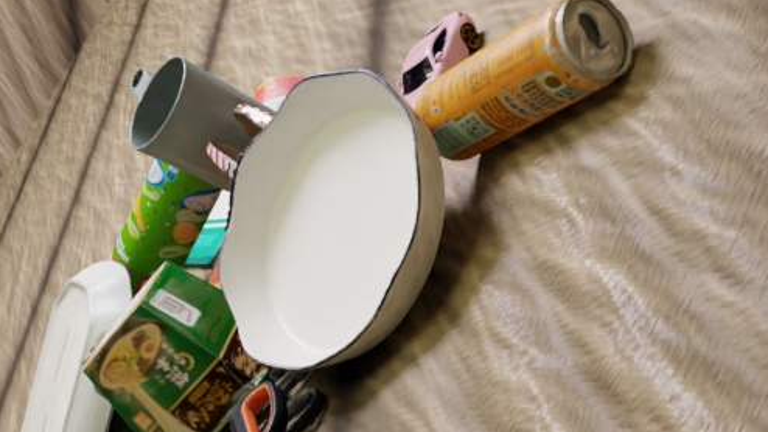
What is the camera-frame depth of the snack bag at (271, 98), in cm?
121.5
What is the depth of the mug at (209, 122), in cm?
119.7
